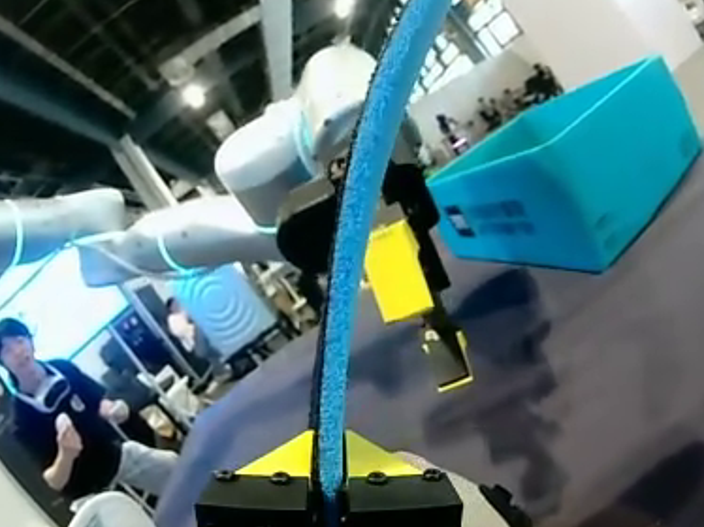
please estimate depth for the surface at (160,303)
=> Depth: 4.62 m.
please estimate depth for the surface at (554,281)
=> Depth: 0.39 m.
please estimate depth for the surface at (38,130)
=> Depth: 4.05 m.
please estimate depth for the surface at (134,136)
=> Depth: 5.76 m.
